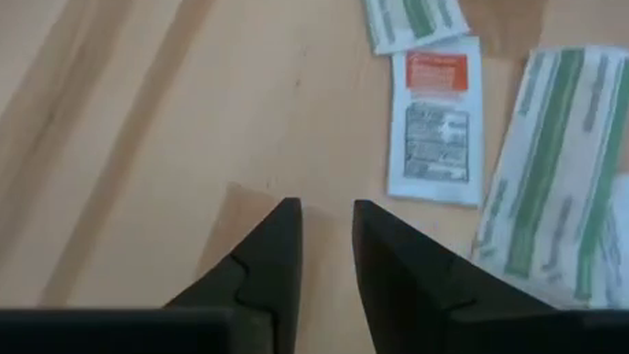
Q1. How long would the orange-red label be if I held it up to a ruler? Answer in metres. A rough figure will do.
A1. Roughly 0.02 meters

Q2. What's the depth of the orange-red label in this frame? Answer in metres. A rough figure will do.
A2. Roughly 0.16 meters

